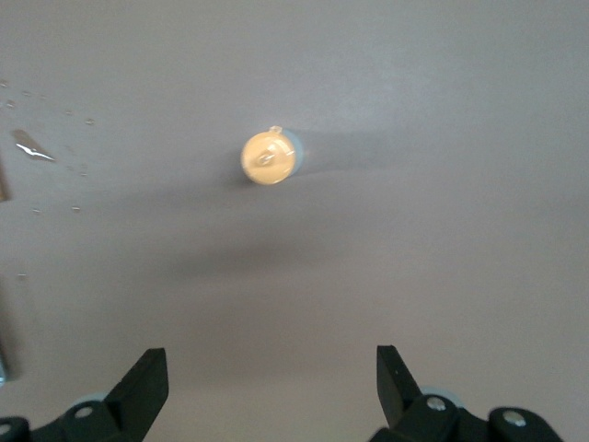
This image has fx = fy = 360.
How far apart sideways are the gripper tips and the sauce at (271, 156), and in what direction? I need it in cm. Leave out the unit. Use signs: + is left. -> 1.3
Tell me how far into the scene the sauce at (271, 156) sits, measured from the camera. I need it in cm. Leave out the unit. -> 35.4
Homework: in the wrist camera image, how far above or below the gripper axis is the sauce at (271, 156)? I need it in cm. Leave out the unit. Count down as positive. -> -10.3
